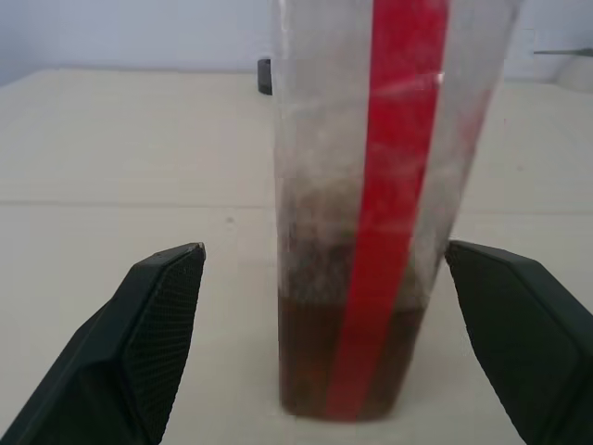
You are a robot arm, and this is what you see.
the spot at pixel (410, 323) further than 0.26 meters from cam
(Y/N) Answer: N.
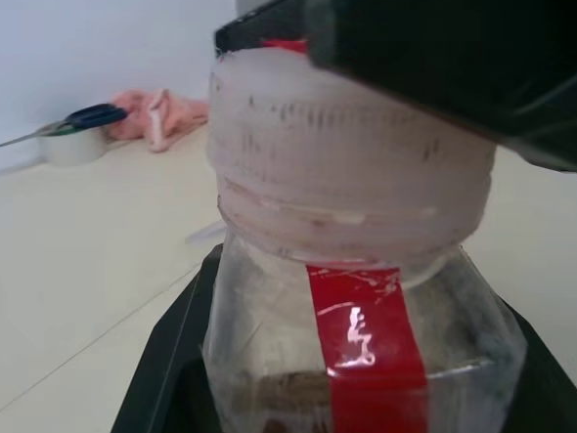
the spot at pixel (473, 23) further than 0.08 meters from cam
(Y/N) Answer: N.
